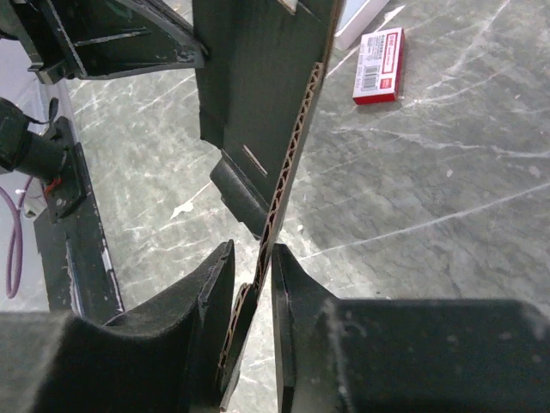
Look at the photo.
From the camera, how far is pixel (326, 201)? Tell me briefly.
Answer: Roughly 336 mm.
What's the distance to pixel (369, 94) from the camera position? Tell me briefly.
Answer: Looks like 332 mm.
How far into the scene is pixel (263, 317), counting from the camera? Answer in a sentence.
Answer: Its depth is about 332 mm.
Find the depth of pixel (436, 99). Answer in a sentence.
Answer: That's 316 mm.
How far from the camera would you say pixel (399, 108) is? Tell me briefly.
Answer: Looks like 329 mm.
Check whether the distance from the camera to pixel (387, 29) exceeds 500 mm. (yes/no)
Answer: no
